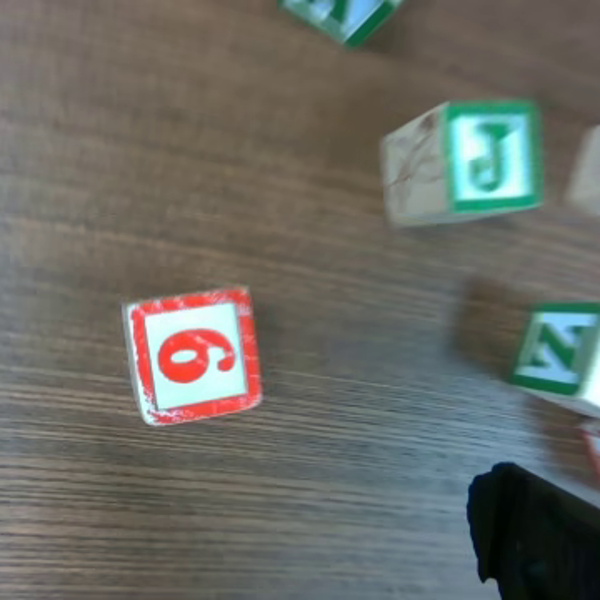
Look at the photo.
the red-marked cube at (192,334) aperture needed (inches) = 1.2
